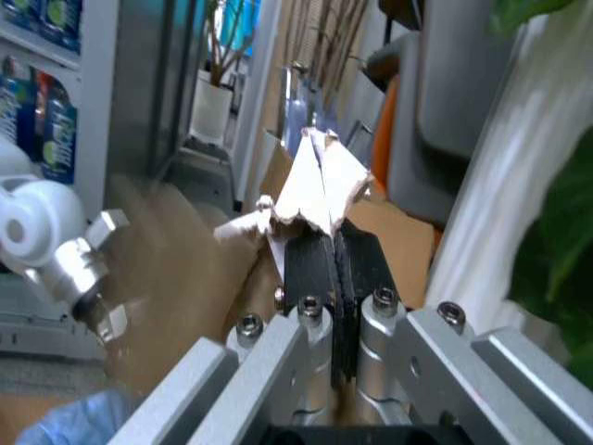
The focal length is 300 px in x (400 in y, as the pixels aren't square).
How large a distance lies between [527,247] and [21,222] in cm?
83.3

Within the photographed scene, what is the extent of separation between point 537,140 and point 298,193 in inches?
27.20

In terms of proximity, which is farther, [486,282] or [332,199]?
[486,282]

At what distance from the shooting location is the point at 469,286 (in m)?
0.665

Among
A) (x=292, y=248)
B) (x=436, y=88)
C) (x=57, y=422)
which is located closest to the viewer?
(x=292, y=248)

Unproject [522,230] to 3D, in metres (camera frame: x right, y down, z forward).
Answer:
(0.468, 0.009, 0.600)

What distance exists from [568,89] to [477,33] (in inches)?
16.19

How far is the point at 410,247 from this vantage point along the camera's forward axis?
0.791 m

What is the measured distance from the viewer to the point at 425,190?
105.1 centimetres

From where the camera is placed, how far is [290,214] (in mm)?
124

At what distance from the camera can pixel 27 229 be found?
1.275ft

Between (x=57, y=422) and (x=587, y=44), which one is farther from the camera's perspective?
(x=587, y=44)

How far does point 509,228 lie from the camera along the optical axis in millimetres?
617

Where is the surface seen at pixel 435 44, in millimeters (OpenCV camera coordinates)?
(427, -399, 884)

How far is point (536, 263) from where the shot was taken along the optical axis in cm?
55.9

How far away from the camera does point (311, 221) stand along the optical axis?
122mm

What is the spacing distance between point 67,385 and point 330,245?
3.004ft

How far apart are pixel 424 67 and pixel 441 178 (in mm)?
310

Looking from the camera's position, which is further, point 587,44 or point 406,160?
point 406,160

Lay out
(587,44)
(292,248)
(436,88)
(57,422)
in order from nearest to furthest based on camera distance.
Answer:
(292,248), (57,422), (587,44), (436,88)

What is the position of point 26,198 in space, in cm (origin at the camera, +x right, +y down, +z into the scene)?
(-35.1, -2.5, 39.7)

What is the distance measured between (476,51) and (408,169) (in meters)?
0.328

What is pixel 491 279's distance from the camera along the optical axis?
0.637 m
